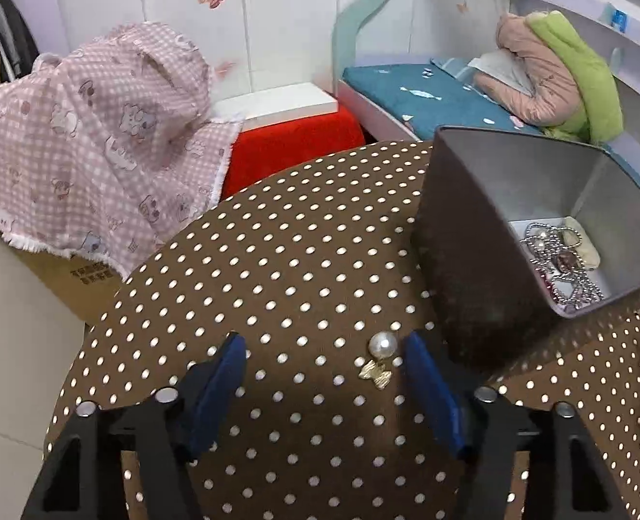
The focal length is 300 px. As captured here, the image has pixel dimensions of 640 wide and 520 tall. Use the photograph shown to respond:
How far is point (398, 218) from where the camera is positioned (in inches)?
6.72

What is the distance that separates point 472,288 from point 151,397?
0.111m

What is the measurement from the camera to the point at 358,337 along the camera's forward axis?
126mm

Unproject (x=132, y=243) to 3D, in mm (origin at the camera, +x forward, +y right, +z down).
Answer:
(544, -402, -35)

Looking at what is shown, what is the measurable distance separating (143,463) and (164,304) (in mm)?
106

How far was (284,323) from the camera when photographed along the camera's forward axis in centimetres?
13.4

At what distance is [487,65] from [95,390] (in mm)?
1510

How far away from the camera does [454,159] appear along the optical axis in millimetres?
97

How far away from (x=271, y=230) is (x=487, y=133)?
0.125m

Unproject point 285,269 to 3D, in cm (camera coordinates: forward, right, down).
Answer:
(15.0, -1.7, 0.5)

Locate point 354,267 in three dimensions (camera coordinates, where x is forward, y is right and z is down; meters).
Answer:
(0.150, 0.017, 0.004)

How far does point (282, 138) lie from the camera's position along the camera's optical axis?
1.007m

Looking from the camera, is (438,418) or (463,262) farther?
(463,262)

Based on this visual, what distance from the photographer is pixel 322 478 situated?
0.089 meters

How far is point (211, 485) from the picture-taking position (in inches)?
3.39

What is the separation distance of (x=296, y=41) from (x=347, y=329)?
4.357 ft

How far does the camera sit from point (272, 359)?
122 mm

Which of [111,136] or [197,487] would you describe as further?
[111,136]

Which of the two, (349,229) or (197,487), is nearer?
(197,487)

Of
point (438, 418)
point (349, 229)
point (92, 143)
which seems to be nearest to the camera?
point (438, 418)

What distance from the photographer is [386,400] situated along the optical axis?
108mm

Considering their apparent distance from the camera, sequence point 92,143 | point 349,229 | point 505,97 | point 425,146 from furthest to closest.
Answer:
point 505,97
point 92,143
point 425,146
point 349,229

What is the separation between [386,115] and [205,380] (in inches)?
40.99
